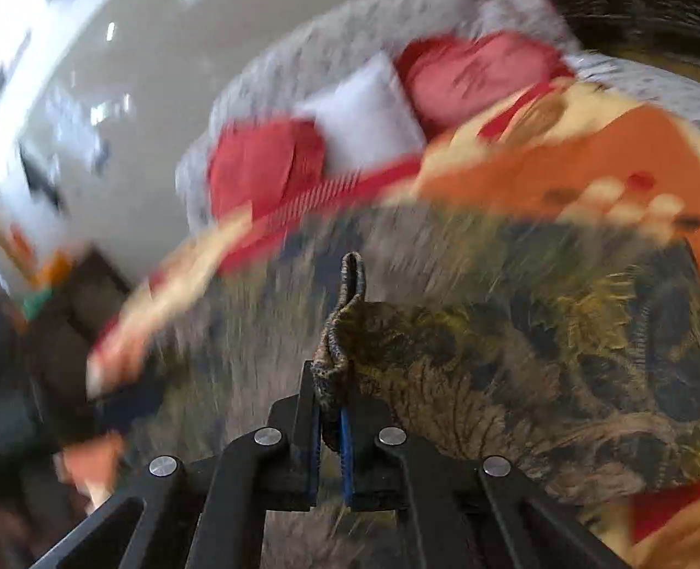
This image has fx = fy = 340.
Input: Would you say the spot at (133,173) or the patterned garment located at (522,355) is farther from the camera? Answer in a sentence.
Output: Comparing the spot at (133,173) with the patterned garment located at (522,355), the object at greater depth is the spot at (133,173).
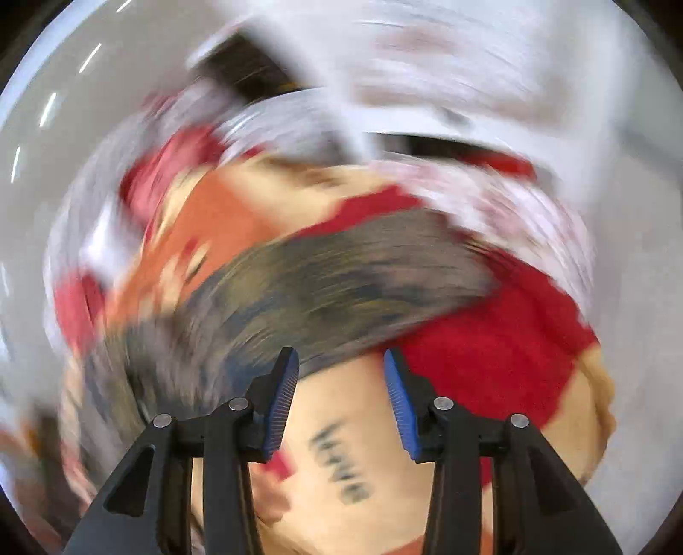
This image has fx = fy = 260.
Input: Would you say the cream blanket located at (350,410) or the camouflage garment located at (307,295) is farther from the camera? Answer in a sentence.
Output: Comparing the cream blanket located at (350,410) with the camouflage garment located at (307,295), the object at greater depth is the camouflage garment.
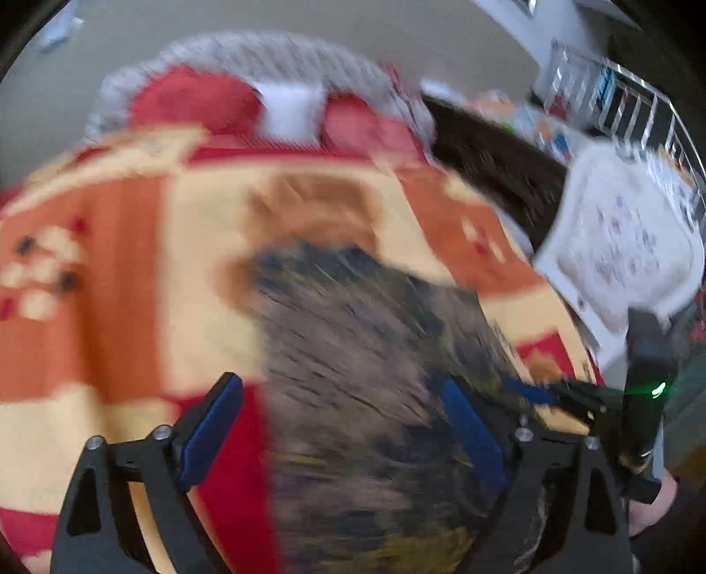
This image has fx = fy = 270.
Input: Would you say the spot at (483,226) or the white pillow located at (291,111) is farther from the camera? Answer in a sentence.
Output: Comparing the spot at (483,226) with the white pillow located at (291,111), the object at greater depth is the white pillow located at (291,111).
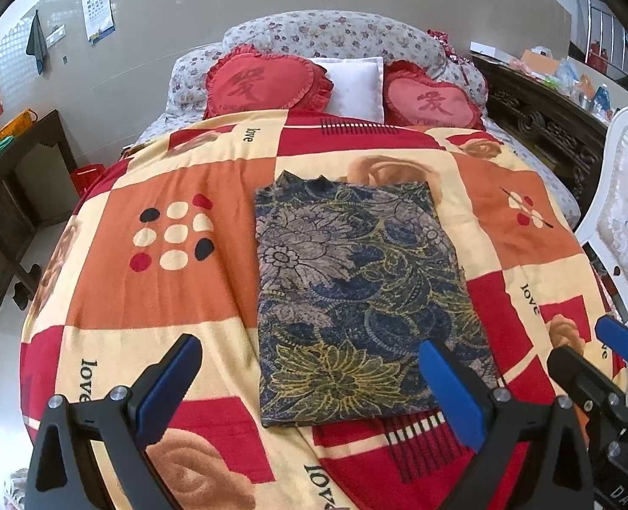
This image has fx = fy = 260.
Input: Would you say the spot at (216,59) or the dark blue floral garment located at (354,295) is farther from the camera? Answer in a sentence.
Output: Comparing the spot at (216,59) with the dark blue floral garment located at (354,295), the object at greater depth is the spot at (216,59).
